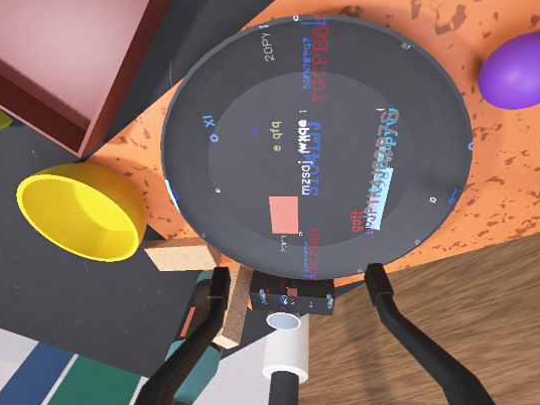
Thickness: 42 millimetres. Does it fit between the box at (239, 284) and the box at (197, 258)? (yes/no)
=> No
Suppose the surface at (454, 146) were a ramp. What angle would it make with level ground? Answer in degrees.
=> Roughly 35°
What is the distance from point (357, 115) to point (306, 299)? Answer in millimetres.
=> Roughly 213 millimetres
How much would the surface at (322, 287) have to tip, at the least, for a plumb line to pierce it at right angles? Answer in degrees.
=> Roughly 90°
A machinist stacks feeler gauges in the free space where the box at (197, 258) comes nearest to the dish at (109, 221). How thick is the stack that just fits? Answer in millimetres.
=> Roughly 16 millimetres
